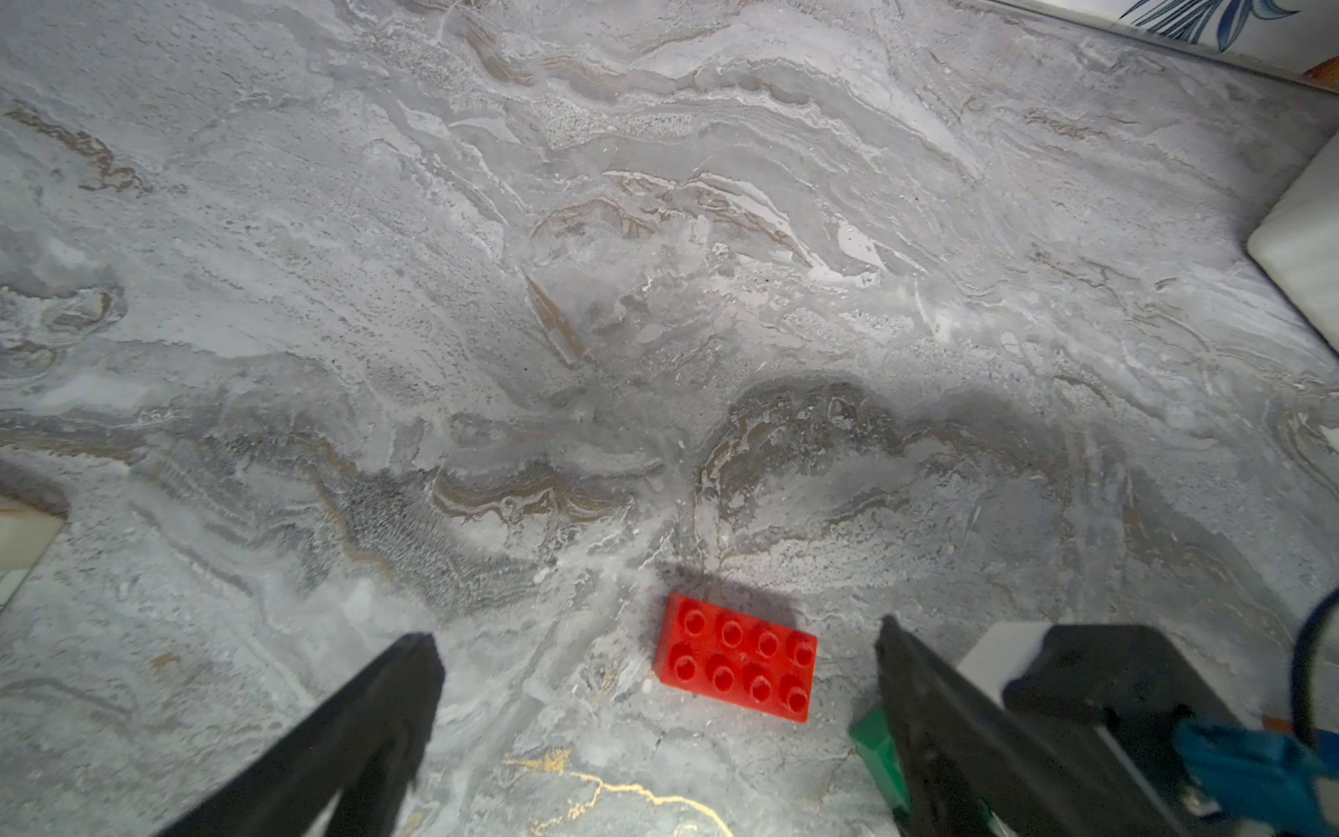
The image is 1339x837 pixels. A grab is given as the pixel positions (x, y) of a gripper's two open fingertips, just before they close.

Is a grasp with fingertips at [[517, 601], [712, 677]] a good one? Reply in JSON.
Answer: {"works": false, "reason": "finger_hits_object"}

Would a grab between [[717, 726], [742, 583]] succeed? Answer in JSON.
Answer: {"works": true}

